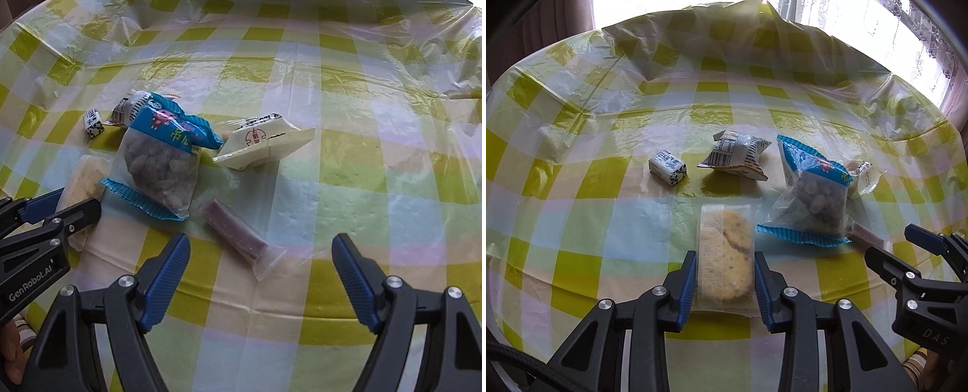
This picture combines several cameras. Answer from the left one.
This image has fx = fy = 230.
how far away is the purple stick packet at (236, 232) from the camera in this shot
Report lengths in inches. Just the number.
5.4

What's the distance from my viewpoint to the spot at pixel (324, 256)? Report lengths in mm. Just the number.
134

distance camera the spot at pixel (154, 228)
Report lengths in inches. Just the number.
6.0

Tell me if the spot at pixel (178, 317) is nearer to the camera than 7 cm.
no

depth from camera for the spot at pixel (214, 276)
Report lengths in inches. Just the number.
5.3

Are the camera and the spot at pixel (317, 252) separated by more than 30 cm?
no

